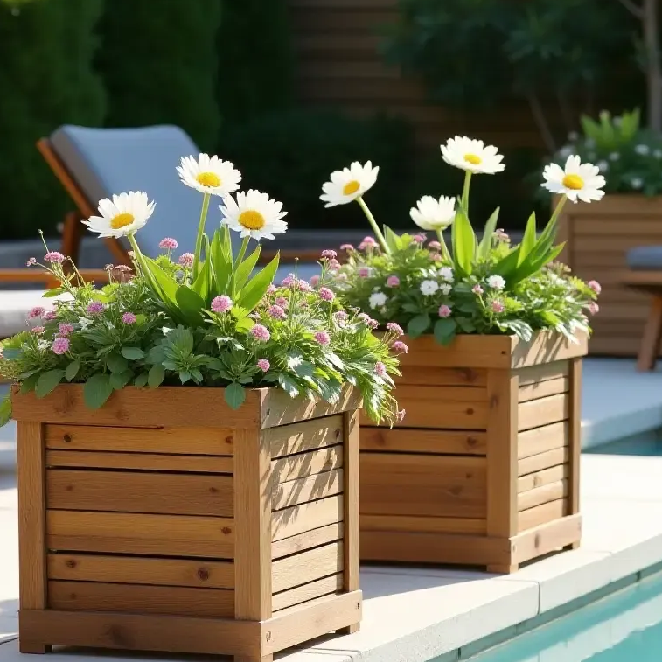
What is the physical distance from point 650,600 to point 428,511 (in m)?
0.69

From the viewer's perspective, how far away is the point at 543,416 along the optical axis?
6.74 meters

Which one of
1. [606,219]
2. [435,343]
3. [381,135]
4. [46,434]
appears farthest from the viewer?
[381,135]

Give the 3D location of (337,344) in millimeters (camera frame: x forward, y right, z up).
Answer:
(5423, 10, -21)

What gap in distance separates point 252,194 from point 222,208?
5 cm

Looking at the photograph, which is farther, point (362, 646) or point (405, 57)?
point (405, 57)

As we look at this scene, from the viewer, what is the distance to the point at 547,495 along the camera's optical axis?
6.81 m

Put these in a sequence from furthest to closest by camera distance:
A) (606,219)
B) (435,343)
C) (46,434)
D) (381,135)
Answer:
(381,135) > (606,219) > (435,343) > (46,434)

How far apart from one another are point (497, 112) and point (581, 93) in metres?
0.51

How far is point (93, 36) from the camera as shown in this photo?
15519mm

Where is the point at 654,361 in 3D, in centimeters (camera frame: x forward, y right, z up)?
(1376, 129, -12)

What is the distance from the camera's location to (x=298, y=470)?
5267 millimetres

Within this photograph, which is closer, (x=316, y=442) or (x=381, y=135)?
(x=316, y=442)

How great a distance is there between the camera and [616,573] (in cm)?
695

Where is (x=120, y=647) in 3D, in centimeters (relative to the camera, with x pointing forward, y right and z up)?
(532, -33, -49)

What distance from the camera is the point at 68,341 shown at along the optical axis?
17.1ft

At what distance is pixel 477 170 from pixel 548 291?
1.09 ft

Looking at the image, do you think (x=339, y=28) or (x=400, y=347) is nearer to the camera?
(x=400, y=347)

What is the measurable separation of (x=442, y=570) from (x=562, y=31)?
10005 mm

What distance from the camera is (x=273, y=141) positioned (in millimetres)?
17122

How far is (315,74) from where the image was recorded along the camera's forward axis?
18.5m

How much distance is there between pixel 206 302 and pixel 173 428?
8.9 inches

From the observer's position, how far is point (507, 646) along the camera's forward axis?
621 cm
